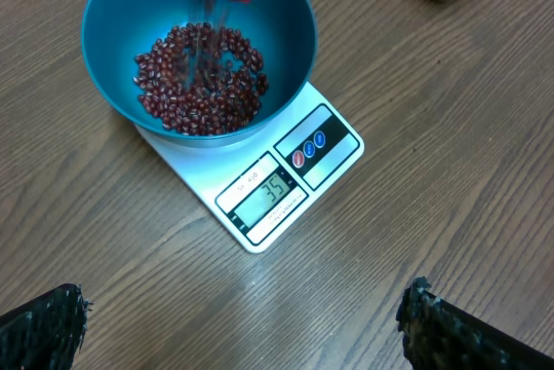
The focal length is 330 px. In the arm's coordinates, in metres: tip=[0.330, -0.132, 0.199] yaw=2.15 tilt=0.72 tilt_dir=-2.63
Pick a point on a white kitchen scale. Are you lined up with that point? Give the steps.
White kitchen scale: at (259, 179)
Spot straight below the gripper: (233, 286)
Offset right in the picture: about 0.022 m
Offset up in the picture: about 0.092 m
Picture right, in the arm's axes = (cos(yaw), sin(yaw)) = (cos(2.15), sin(2.15)) = (-0.547, 0.837)
Picture up, in the arm's axes = (-sin(yaw), cos(yaw)) = (-0.837, -0.547)
Move = offset right * picture right + offset up * picture up = 0.022 * (-0.547, 0.837) + 0.092 * (-0.837, -0.547) = (-0.089, -0.032) m
Goal = tip + move = (0.330, -0.132) + (-0.089, -0.032) = (0.241, -0.164) m
Distance to move = sqrt((-0.089)^2 + (-0.032)^2) = 0.095 m
Lined up (within 0.02 m)? 0.095 >= 0.02, so no
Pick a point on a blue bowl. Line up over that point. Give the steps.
Blue bowl: at (124, 24)
Spot straight below the gripper: (233, 286)
Offset right in the picture: about -0.093 m
Offset up in the picture: about 0.205 m
Picture right, in the arm's axes = (cos(yaw), sin(yaw)) = (cos(2.15), sin(2.15)) = (-0.547, 0.837)
Picture up, in the arm's axes = (-sin(yaw), cos(yaw)) = (-0.837, -0.547)
Move = offset right * picture right + offset up * picture up = -0.093 * (-0.547, 0.837) + 0.205 * (-0.837, -0.547) = (-0.121, -0.190) m
Goal = tip + move = (0.330, -0.132) + (-0.121, -0.190) = (0.209, -0.322) m
Distance to move = sqrt((-0.121)^2 + (-0.190)^2) = 0.225 m
Already lined up (within 0.02 m)? 0.225 >= 0.02, so no
